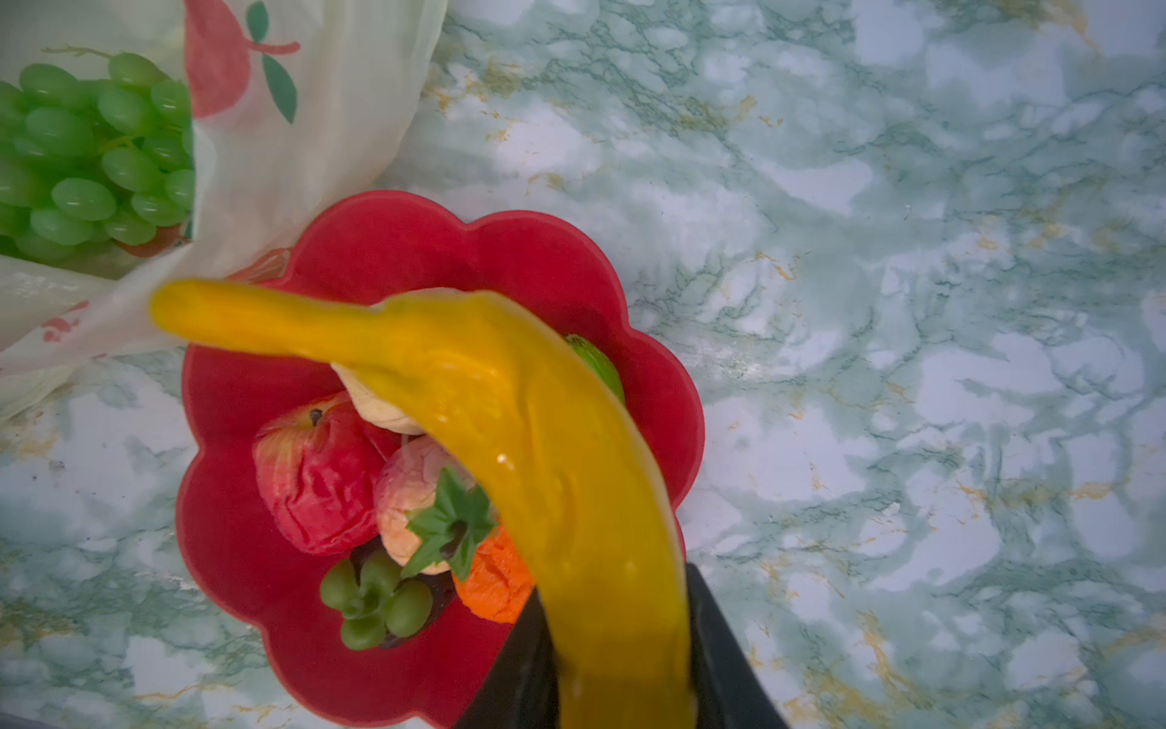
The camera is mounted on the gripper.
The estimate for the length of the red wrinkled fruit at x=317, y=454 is 6.8 centimetres.
